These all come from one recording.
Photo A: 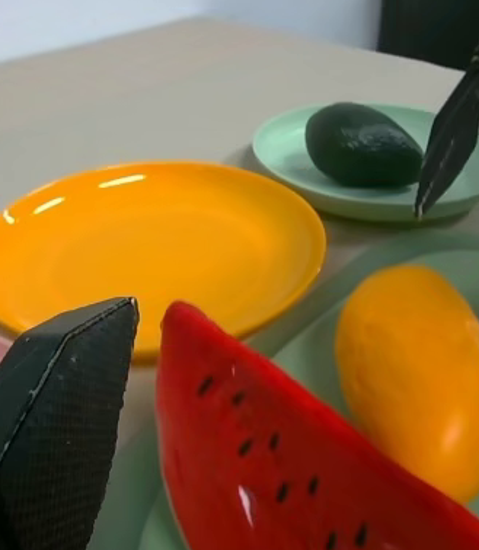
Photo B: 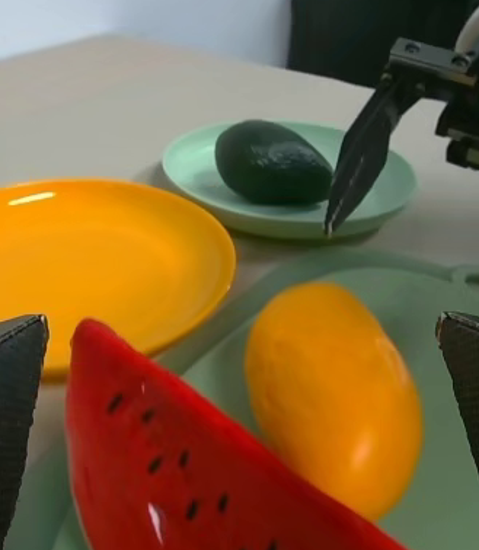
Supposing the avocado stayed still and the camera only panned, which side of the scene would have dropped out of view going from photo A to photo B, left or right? left
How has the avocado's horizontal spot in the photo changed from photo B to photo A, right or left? right
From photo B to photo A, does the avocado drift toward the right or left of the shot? right
